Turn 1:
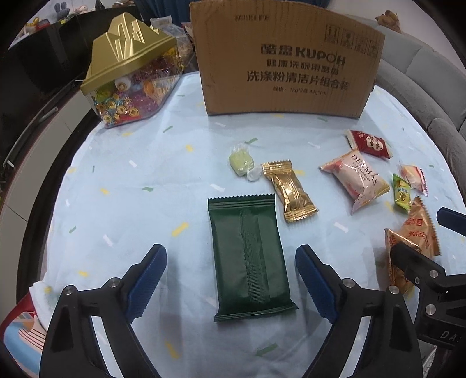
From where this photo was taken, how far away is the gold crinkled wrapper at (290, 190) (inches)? 5.6
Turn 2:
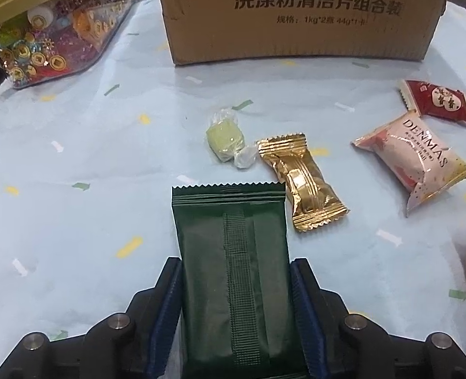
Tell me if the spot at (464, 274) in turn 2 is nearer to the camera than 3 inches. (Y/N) N
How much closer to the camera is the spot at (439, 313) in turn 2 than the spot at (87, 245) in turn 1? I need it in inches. 0.8
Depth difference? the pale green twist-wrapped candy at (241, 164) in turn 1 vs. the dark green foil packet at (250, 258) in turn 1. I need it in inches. 1.7
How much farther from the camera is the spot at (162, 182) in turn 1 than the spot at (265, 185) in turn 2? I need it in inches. 1.0
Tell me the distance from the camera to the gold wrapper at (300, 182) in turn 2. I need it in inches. 5.9
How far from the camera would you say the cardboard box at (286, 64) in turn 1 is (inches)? 5.9
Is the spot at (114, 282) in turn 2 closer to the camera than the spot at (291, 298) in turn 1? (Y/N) N
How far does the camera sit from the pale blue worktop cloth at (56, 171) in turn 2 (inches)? 7.0
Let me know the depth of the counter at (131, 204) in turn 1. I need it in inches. 6.1
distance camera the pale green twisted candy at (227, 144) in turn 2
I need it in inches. 6.5
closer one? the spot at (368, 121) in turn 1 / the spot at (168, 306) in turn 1 spot at (168, 306) in turn 1
